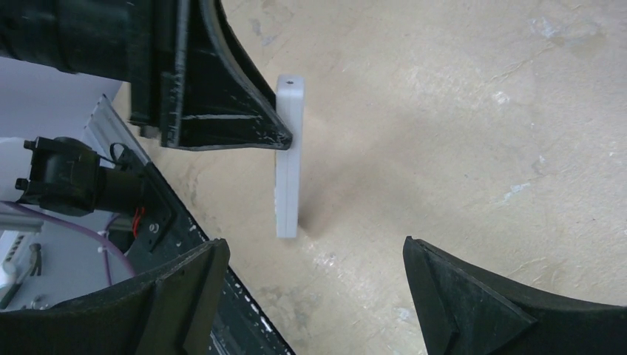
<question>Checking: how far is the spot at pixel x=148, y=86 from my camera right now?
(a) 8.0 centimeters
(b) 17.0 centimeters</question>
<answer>(b) 17.0 centimeters</answer>
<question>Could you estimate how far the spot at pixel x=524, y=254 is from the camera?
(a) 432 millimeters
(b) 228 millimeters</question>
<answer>(b) 228 millimeters</answer>
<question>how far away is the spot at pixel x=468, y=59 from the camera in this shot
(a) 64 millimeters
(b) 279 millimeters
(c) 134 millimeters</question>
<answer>(b) 279 millimeters</answer>
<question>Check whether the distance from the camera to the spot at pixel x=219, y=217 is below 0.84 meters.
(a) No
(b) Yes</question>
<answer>(b) Yes</answer>
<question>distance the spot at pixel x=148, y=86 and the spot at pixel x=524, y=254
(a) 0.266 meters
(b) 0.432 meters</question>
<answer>(a) 0.266 meters</answer>
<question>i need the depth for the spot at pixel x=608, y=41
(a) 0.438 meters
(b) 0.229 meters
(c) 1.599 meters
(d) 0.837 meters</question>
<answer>(b) 0.229 meters</answer>
